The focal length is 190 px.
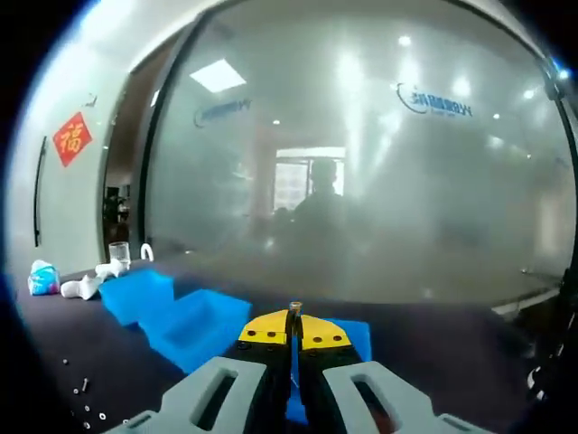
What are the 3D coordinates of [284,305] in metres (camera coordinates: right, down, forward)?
(-0.033, 0.184, 0.402)

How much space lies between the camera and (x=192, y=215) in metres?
0.560

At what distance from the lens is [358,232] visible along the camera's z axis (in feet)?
1.386

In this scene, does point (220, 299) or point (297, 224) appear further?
point (297, 224)

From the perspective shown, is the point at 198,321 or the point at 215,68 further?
the point at 215,68

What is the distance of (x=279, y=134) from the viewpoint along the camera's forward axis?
17.99 inches

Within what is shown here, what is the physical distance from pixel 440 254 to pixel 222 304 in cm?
48.9

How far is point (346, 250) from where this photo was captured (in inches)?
17.03

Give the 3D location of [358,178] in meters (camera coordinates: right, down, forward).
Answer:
(0.134, -0.100, 0.412)

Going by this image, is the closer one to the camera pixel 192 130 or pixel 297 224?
pixel 297 224

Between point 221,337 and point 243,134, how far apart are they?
1.627 ft

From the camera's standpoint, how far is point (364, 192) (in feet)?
1.349

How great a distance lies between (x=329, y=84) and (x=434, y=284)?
0.583m

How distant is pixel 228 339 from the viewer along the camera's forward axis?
22.8cm

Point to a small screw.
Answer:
(295, 306)

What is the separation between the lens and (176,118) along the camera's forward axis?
0.576 metres

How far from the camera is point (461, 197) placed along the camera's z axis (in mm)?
342

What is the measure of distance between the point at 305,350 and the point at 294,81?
0.581 metres

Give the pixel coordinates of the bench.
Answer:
[117, 361]
